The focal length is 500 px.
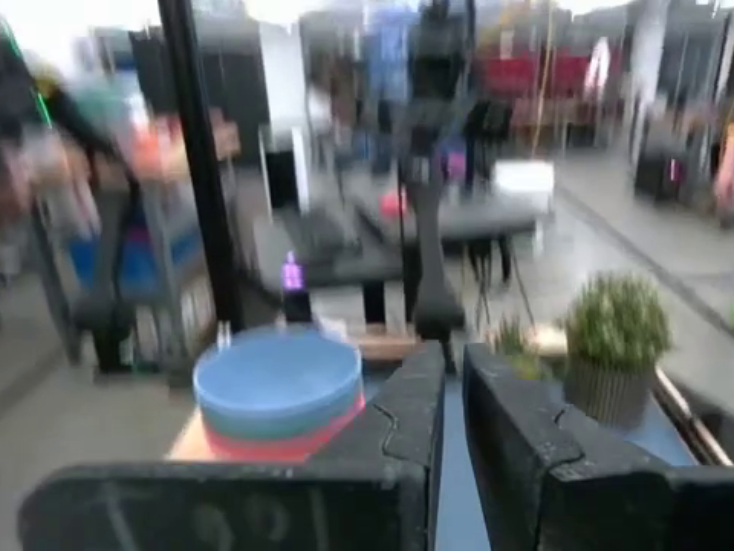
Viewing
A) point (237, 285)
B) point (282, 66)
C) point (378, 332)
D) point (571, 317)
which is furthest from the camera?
point (282, 66)

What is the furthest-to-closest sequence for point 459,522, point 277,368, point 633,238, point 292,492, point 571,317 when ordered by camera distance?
point 633,238
point 571,317
point 459,522
point 277,368
point 292,492

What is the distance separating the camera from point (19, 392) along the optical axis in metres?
2.42

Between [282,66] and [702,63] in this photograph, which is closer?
[282,66]

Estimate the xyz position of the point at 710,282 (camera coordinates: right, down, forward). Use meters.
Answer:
(2.269, 0.045, 3.058)

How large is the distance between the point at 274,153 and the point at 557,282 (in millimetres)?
2062

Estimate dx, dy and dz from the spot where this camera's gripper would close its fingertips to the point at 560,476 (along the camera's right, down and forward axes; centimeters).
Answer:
(0.3, 0.5, -5.1)

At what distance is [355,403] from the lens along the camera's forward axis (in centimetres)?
45.6

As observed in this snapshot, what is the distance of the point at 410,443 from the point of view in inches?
2.47

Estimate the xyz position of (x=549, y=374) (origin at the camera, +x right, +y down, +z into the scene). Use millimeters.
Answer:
(309, 167, 809)

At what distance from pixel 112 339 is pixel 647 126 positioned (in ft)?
16.45

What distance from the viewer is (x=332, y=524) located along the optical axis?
0.03 m

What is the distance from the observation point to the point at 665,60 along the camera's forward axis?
4259 millimetres

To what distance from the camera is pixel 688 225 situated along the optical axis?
401.5 cm

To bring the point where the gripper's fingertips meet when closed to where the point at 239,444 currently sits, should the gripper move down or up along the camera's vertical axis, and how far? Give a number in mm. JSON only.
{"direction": "down", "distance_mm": 123}

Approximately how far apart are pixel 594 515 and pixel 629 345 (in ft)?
2.29

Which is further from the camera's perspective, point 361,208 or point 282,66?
point 282,66

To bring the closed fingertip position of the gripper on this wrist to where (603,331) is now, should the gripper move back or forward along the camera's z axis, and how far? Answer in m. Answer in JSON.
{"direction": "forward", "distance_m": 0.562}

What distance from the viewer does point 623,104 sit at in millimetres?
4592

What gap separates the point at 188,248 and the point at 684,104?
14.405 feet

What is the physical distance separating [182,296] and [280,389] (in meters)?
2.18

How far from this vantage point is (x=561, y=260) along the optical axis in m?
3.47

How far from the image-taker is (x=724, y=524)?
1.28 inches

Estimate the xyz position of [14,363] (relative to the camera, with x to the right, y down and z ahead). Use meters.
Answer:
(-1.789, 0.449, 2.662)

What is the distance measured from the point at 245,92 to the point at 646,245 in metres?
3.08

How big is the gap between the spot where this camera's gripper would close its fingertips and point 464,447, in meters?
0.67

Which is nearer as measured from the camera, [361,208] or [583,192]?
[361,208]
